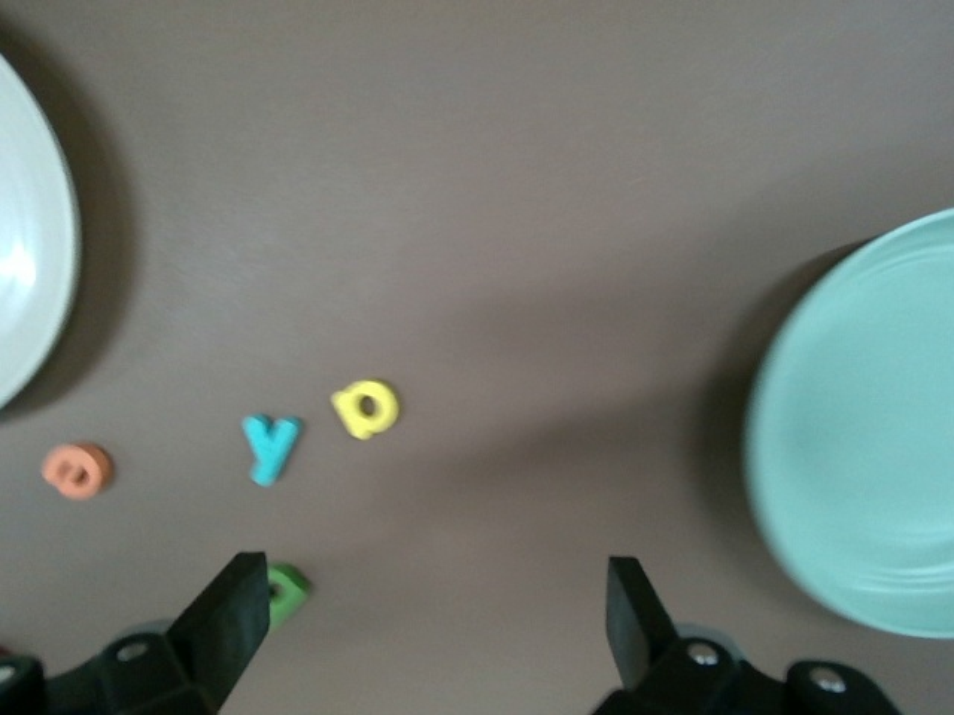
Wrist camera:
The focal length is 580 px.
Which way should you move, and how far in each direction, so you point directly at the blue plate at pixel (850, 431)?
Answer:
right: 19 cm, up: 1 cm
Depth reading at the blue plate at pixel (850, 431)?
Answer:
27 cm
